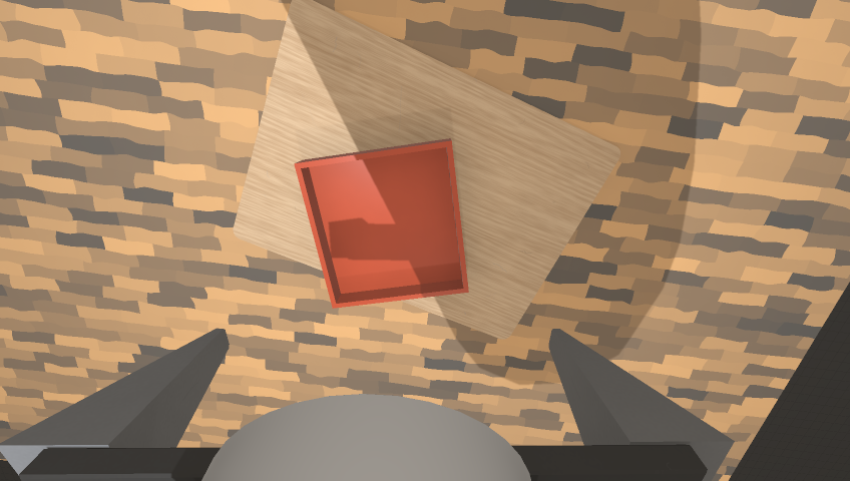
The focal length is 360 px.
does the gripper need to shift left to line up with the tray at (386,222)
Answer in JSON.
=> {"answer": true}
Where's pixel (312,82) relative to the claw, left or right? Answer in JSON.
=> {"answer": "left"}
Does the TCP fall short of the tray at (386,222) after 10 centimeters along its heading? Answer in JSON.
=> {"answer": true}
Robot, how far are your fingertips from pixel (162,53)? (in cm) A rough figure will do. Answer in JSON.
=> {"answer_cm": 31}
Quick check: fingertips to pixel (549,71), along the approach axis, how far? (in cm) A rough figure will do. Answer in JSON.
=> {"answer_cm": 21}
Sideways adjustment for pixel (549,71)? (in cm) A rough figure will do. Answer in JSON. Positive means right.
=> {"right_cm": 11}
